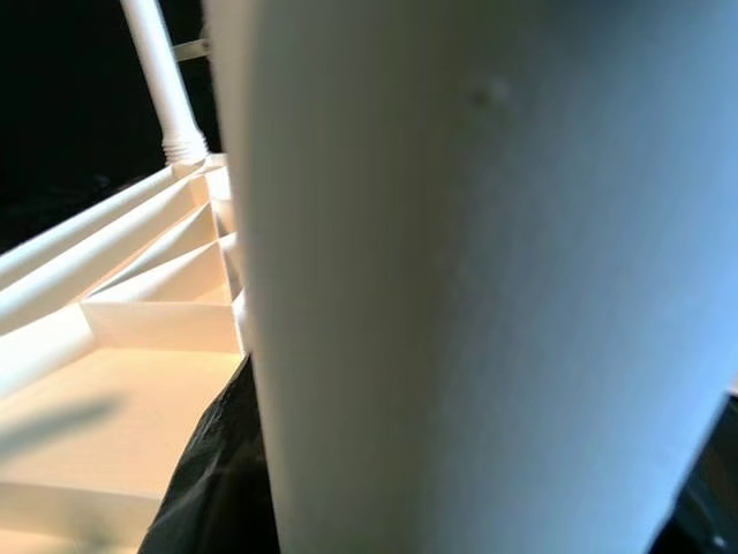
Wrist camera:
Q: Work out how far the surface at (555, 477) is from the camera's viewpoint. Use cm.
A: Estimated at 6 cm.
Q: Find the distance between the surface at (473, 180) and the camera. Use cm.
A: Around 5 cm.
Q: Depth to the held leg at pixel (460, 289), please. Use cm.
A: The depth is 5 cm.
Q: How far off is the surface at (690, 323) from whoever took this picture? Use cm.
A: Around 6 cm.
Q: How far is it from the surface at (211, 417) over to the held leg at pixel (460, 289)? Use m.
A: Around 0.04 m, point to point.
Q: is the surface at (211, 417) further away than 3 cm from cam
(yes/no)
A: yes
